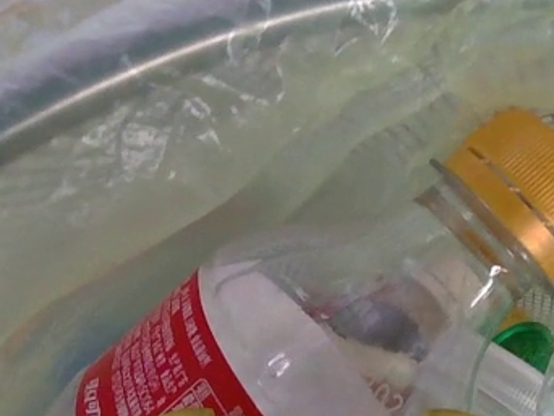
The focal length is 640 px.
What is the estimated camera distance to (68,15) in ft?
1.187

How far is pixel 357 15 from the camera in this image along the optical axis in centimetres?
7.3

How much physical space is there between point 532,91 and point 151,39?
0.187 feet

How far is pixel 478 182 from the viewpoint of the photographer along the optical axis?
0.332 feet

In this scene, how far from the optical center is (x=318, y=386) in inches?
3.81

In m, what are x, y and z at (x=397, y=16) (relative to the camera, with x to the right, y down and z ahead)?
(0.014, -0.022, 0.074)

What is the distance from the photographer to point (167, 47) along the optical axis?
0.224ft

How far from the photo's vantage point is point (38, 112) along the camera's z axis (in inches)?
2.59

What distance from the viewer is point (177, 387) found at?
10.0cm

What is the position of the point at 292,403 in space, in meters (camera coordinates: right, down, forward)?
(0.002, 0.029, 0.095)

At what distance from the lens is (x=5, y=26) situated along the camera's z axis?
1.165 ft

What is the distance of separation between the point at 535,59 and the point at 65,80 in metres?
0.061

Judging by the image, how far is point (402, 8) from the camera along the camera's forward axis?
0.073m

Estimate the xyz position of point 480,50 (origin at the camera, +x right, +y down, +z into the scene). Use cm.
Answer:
(2.7, -2.1, 8.3)
